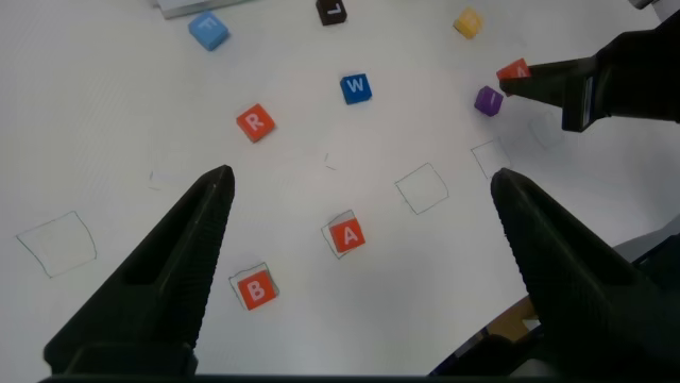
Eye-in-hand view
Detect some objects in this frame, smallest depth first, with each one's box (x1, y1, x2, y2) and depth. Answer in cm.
1. blue letter cube: [189, 12, 228, 51], 36.9 cm
2. blue letter cube: [340, 73, 372, 104], 40.5 cm
3. purple letter cube: [475, 86, 504, 116], 45.6 cm
4. yellow letter cube: [454, 7, 483, 39], 46.9 cm

